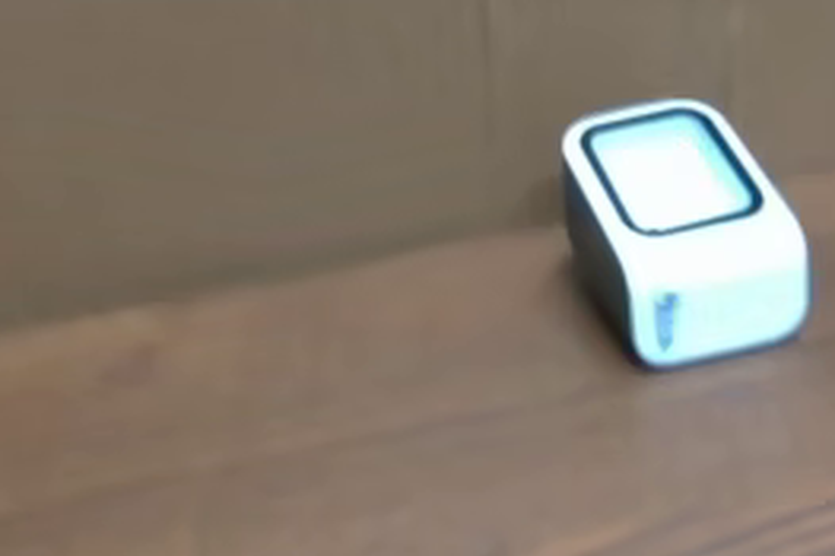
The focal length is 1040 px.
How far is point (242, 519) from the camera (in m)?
0.480
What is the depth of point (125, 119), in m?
0.611
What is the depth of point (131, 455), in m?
0.533
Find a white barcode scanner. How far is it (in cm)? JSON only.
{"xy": [687, 233], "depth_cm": 50.1}
